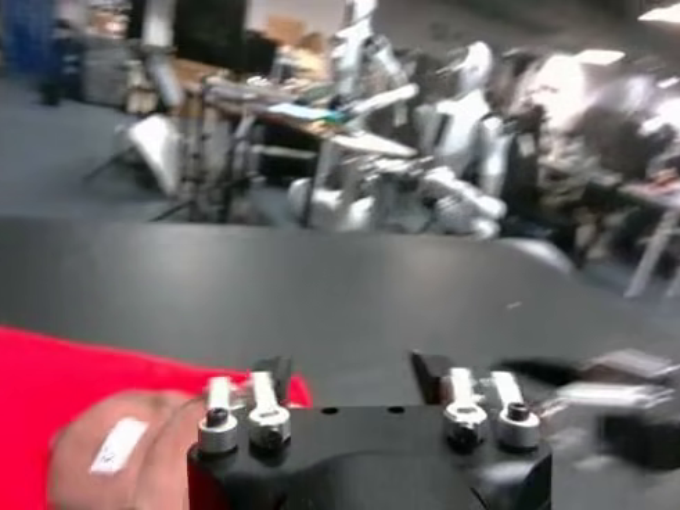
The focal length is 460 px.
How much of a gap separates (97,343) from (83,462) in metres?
0.15

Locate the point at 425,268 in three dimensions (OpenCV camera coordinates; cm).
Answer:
(13.2, 2.0, 70.1)

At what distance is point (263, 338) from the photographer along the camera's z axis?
1.432ft

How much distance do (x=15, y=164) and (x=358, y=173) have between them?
2.58 m

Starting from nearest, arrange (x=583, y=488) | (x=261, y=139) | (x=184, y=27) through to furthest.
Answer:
(x=583, y=488)
(x=184, y=27)
(x=261, y=139)

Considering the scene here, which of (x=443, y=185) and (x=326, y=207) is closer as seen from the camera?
(x=443, y=185)

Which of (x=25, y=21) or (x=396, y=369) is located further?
(x=25, y=21)

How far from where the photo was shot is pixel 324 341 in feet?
1.50

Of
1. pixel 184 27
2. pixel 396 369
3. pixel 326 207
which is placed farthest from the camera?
pixel 326 207

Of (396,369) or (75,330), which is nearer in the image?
(75,330)

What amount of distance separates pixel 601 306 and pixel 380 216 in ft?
9.29

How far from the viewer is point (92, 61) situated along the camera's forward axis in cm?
526.2

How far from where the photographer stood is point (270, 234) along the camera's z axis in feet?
2.23

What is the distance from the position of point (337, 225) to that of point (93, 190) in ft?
6.09

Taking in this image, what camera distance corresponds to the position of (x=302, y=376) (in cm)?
40.0

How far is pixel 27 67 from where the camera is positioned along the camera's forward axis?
19.763ft

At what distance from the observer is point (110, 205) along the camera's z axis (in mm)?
2735

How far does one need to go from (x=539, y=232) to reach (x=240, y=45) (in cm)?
200.1

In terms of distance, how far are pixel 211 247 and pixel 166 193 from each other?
2788 mm

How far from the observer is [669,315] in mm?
2892

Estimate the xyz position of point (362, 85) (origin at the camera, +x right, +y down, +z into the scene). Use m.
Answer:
(0.142, -1.085, 2.917)

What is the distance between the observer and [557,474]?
358 mm

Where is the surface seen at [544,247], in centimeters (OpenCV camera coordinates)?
(43.1, -1.6, 95.9)
